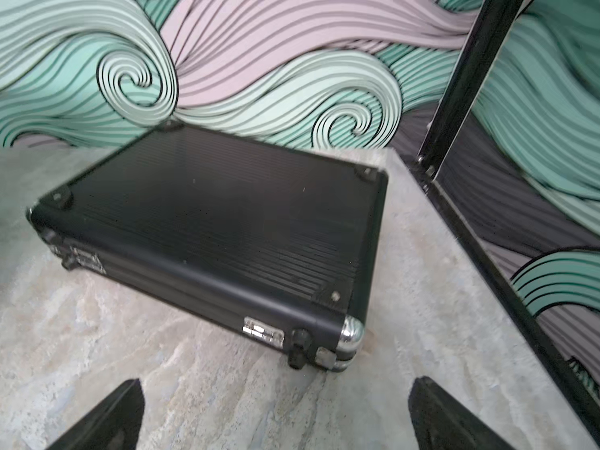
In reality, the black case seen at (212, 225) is 29.3 cm wide.
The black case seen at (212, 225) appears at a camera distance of 23.5 cm.
